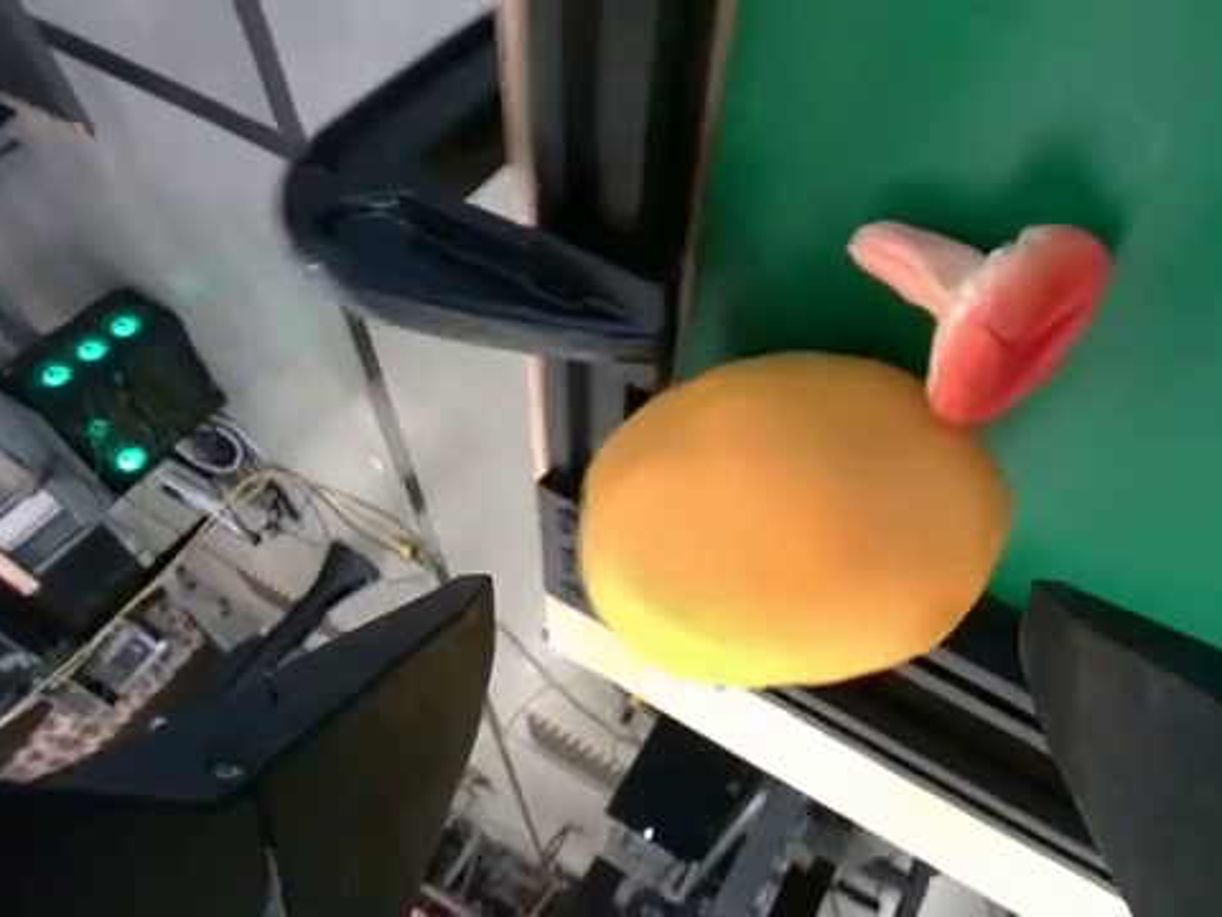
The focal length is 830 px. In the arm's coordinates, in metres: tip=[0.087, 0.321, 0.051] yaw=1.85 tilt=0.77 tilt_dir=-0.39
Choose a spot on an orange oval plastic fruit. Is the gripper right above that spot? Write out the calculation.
Orange oval plastic fruit: pixel (795, 508)
Spot straight below the gripper: (807, 544)
Gap right in the image ≈ -0.004 m
Gap up in the image ≈ 0.002 m
Image right, in the arm's axes = (cos(yaw), sin(yaw)) = (cos(1.85), sin(1.85)) = (-0.276, 0.961)
Image up, in the arm's axes = (-sin(yaw), cos(yaw)) = (-0.961, -0.276)
Move = gap right * image right + gap up * image up = -0.004 * (-0.276, 0.961) + 0.002 * (-0.961, -0.276) = (-0.001, -0.004) m
Target = tip + move = (0.087, 0.321) + (-0.001, -0.004) = (0.086, 0.317) m
Distance to move = sqrt((-0.001)^2 + (-0.004)^2) = 0.004 m
Lined up (within 0.02 m)? 0.004 < 0.02, so yes
